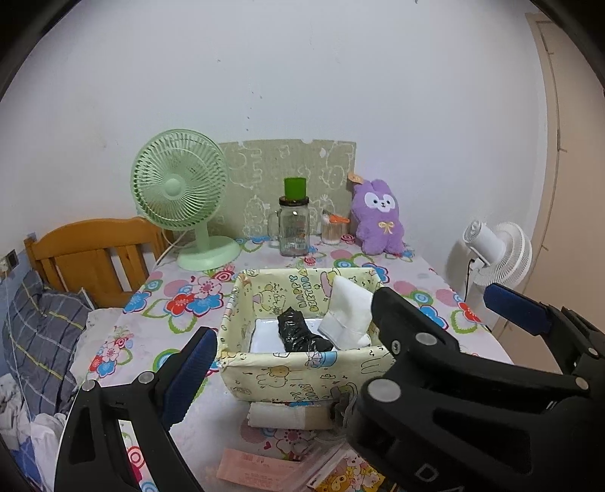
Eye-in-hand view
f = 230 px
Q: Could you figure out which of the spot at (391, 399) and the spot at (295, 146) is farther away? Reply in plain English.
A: The spot at (295, 146) is further away.
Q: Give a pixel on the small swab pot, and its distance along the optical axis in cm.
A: (333, 229), 61 centimetres
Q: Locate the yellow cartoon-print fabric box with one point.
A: (302, 372)
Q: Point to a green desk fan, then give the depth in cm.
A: (181, 197), 39 centimetres
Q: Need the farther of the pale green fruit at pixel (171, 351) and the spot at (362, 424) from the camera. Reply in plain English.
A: This photo doesn't show any pale green fruit.
